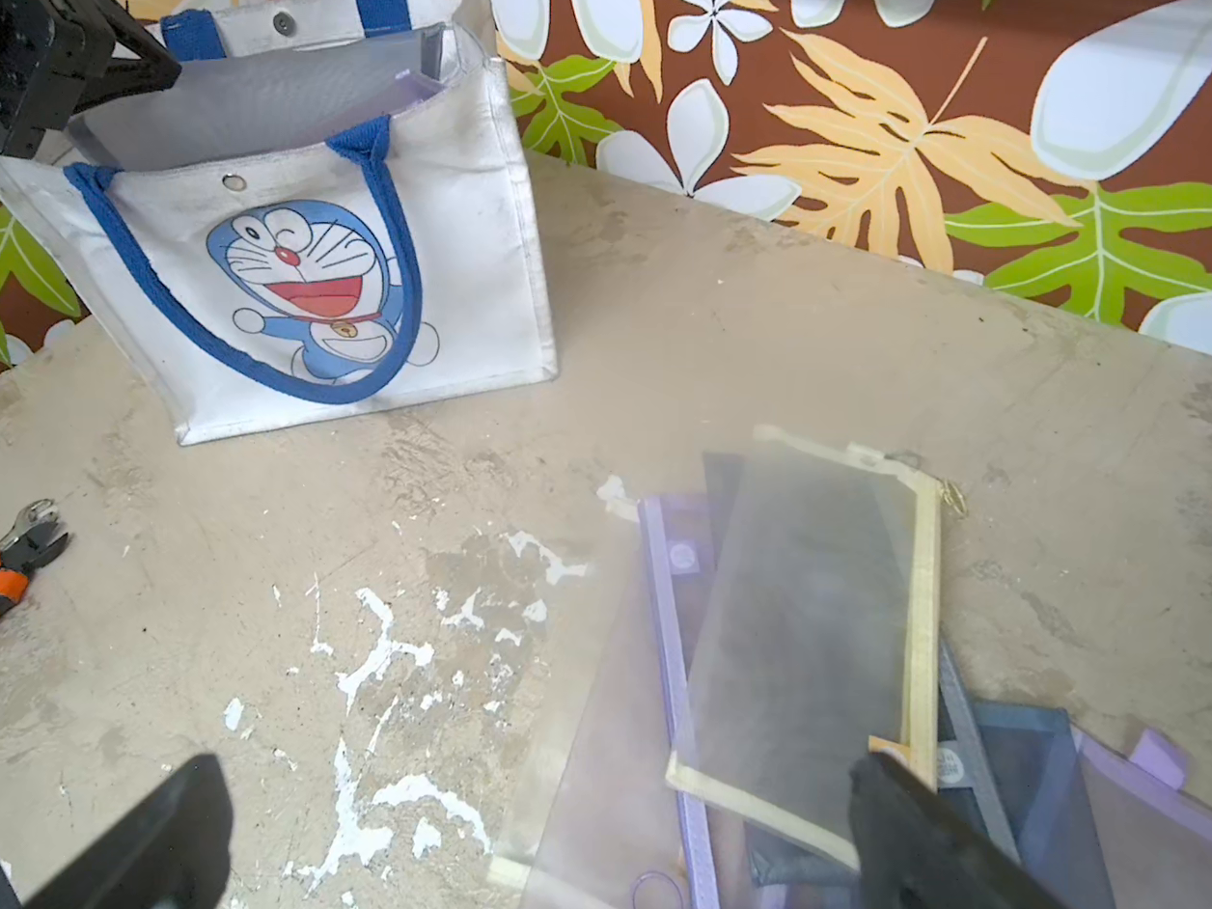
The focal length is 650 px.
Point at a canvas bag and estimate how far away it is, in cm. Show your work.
Position in the image: (414, 192)
Opposite edges: (49, 252), (525, 168)
Size in pixels = √((525 − 49)² + (252 − 168)²) = 483 px
Physical size ≈ 30.1 cm
Distance = focal length × physical size ÷ size in pixels = 650 × 30.1 ÷ 483 = 40.5 cm
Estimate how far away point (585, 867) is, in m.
0.320
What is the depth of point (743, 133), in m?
0.604
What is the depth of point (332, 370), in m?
0.524
